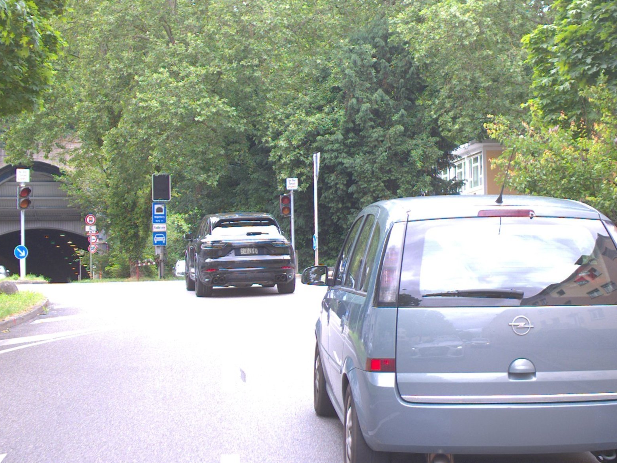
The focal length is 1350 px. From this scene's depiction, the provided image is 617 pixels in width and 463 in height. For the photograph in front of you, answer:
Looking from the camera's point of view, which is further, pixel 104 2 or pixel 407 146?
pixel 104 2

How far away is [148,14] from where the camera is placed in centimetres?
5095

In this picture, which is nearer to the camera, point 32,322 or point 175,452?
point 175,452

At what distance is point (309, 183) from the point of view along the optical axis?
48.9 metres

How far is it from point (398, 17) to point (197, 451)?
1679 inches

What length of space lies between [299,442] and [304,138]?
40.2m

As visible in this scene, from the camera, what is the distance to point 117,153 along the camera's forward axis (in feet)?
216

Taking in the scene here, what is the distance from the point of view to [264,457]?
845cm

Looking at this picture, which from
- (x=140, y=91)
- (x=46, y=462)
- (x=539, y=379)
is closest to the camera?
(x=539, y=379)

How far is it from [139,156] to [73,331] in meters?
40.4

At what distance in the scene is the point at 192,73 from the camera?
5057 cm

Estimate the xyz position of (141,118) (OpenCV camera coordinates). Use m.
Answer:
(-7.05, -4.73, 56.98)

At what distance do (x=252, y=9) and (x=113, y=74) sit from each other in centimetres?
932

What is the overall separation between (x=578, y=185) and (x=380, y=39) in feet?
108

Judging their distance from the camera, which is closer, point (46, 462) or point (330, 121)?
point (46, 462)

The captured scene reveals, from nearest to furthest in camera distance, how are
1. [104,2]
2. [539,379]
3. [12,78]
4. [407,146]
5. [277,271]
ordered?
1. [539,379]
2. [12,78]
3. [277,271]
4. [407,146]
5. [104,2]

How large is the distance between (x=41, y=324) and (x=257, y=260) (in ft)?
22.2

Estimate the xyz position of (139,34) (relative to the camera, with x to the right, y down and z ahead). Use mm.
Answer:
(-6486, -7521, 51944)

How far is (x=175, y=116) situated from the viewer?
4933 centimetres

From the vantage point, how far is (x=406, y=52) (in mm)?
49533

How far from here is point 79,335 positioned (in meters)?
17.2

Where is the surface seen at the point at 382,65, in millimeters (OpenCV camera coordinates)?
(2648, -5887, 48225)

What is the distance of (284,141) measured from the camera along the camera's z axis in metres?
49.5
